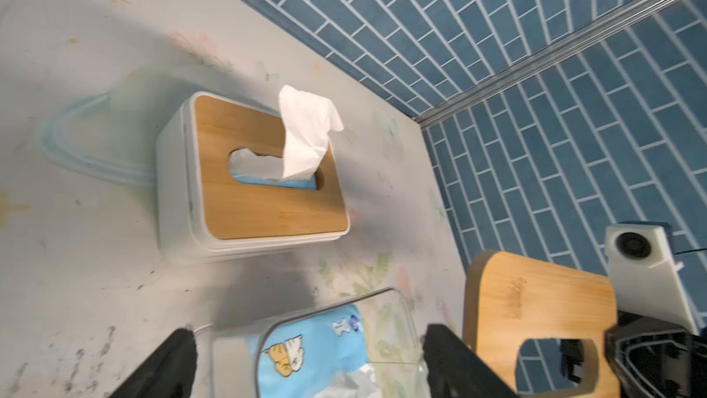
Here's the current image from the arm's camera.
L/R of the white tissue sheet near [352, 389] w.r.t. gripper ... right
gripper-frame vertical shift to the blue pack near [312, 348] ... 5.5 in down
in-hand camera vertical offset from the gripper's centerline to the white tissue sheet near [352, 389] ... 7.2 in down
the white tissue sheet near [352, 389] z distance from camera ... 9.8 in
forward reach from the fingertips to the blue pack near [312, 348] ... 3.3 in
